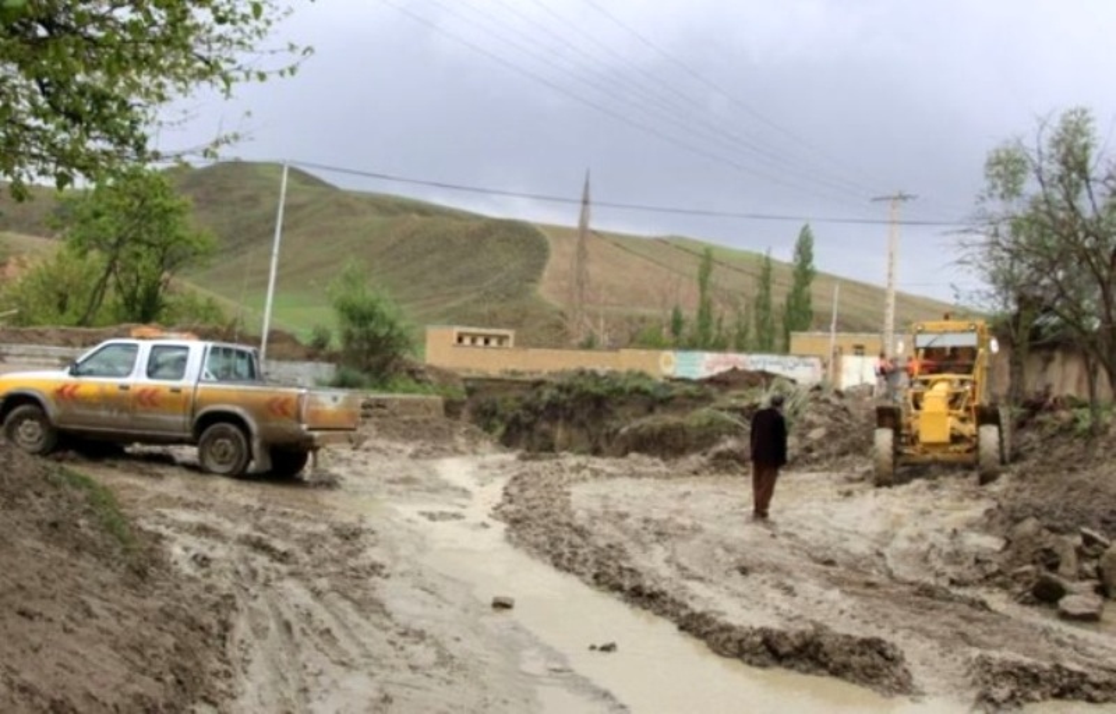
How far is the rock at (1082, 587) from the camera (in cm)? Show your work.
Edge pixels: (1064, 586), (1099, 585)
True span ~ 38.2 cm
Span in the image = sqrt((1099 - 1064)**2 + (586 - 585)**2) = 35 px
Focal length ~ 1240 px
Distance from the camera = focal length * true span / span in the image = 1240 * 38.2 / 35 = 1353.4 cm
